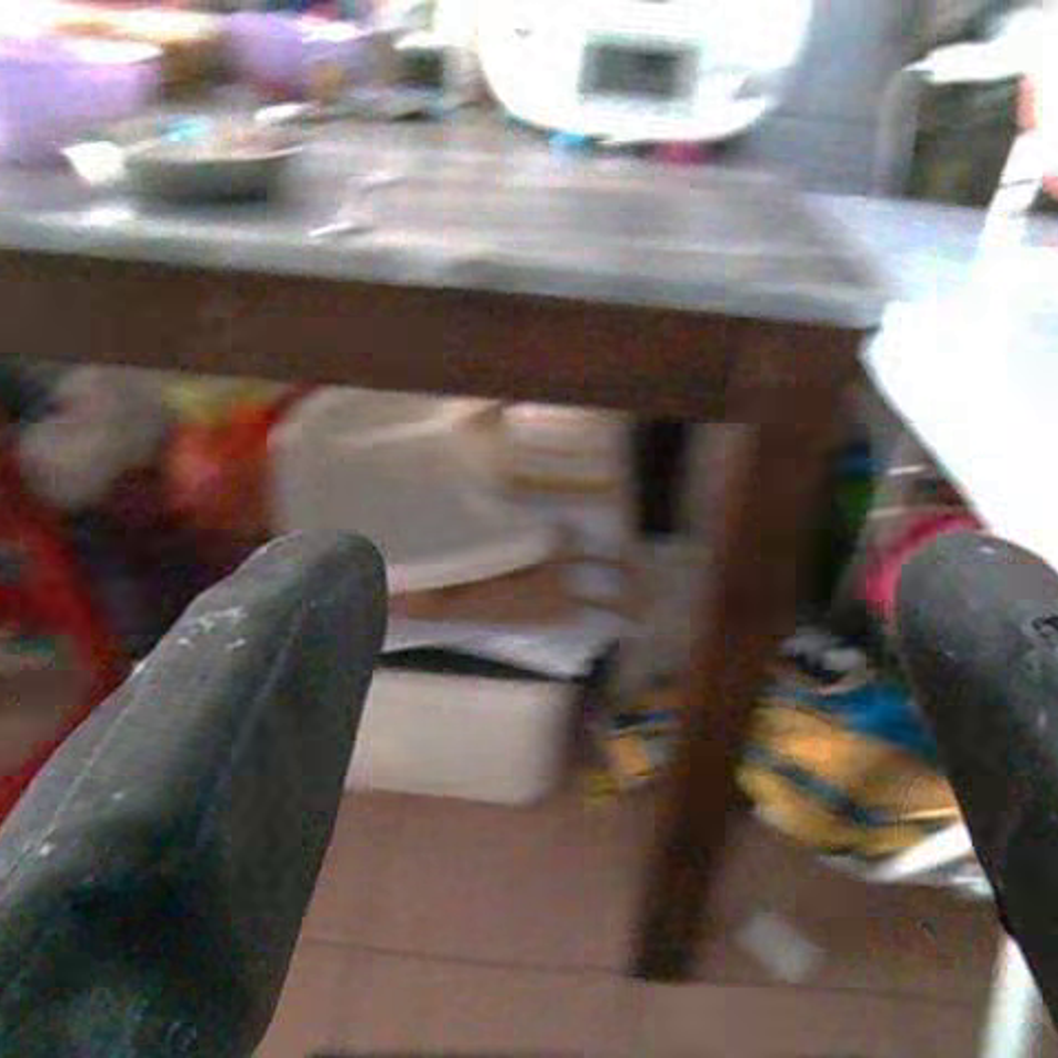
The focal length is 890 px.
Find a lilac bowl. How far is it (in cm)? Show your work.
Position in the image: (283, 54)
Edge pixels: (230, 52), (366, 62)
Span in the image = √((366 − 230)² + (62 − 52)²) = 136 px
Real span ≈ 13.4 cm
Depth = focal length × real span ÷ span in the image = 890 × 13.4 ÷ 136 = 87.7 cm
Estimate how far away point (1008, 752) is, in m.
0.073
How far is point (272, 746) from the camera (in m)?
0.067
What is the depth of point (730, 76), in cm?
79.4
